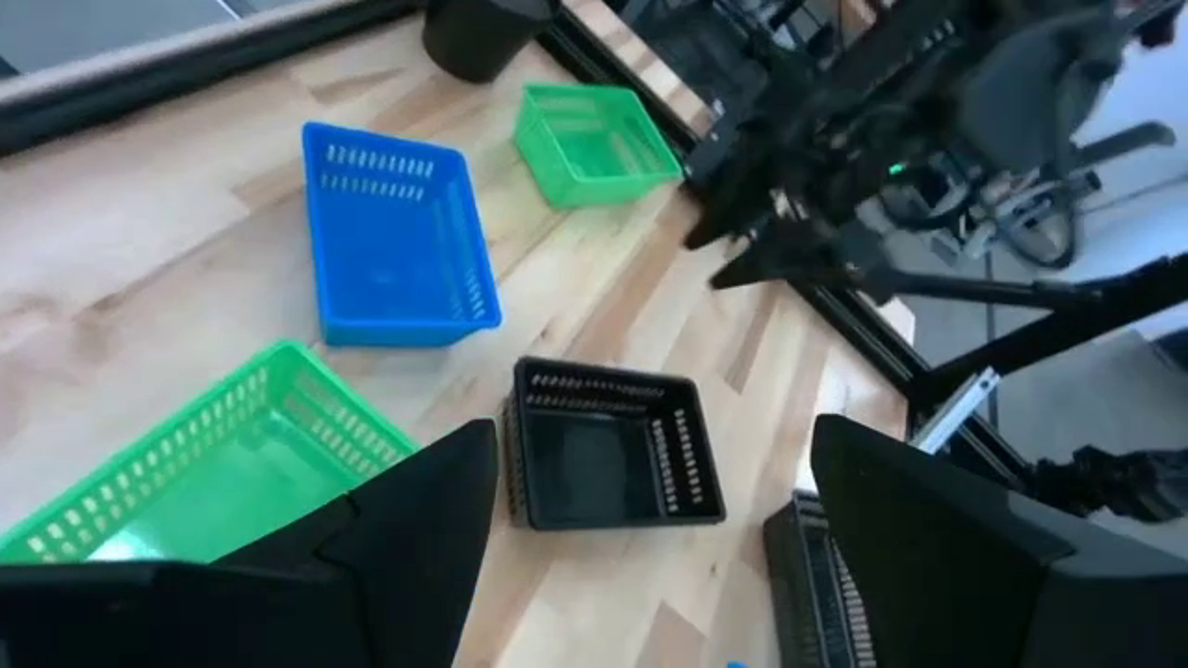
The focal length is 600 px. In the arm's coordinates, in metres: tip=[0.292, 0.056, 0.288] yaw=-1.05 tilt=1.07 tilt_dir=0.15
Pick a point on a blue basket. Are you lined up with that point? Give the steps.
Blue basket: at (401, 262)
Spot straight below the gripper: (307, 648)
Gap right in the picture ≈ -0.002 m
Gap up in the picture ≈ 0.263 m
Picture right, in the arm's axes = (cos(yaw), sin(yaw)) = (cos(-1.05), sin(-1.05)) = (0.498, -0.867)
Picture up, in the arm's axes = (-sin(yaw), cos(yaw)) = (0.867, 0.498)
Move = gap right × picture right + gap up × picture up = -0.002 × (0.498, -0.867) + 0.263 × (0.867, 0.498) = (0.227, 0.133) m
Goal = tip + move = (0.292, 0.056) + (0.227, 0.133) = (0.519, 0.189) m
Length of the move = √(0.227² + 0.133²) = 0.263 m
Lined up (within 0.02 m)? 0.263 ≥ 0.02, so no
